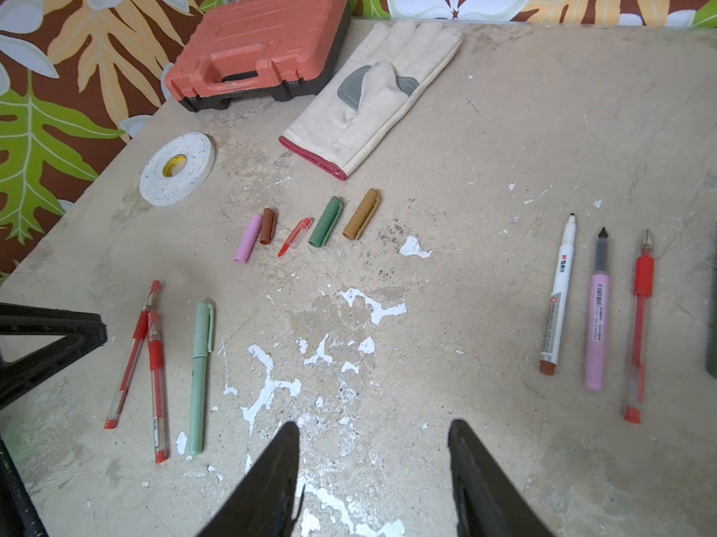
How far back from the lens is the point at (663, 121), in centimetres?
27

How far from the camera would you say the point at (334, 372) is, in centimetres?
27

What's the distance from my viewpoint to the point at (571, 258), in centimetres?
23

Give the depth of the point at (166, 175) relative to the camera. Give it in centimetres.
45

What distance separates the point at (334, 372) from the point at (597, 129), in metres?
0.33

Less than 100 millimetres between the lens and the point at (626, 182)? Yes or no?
no

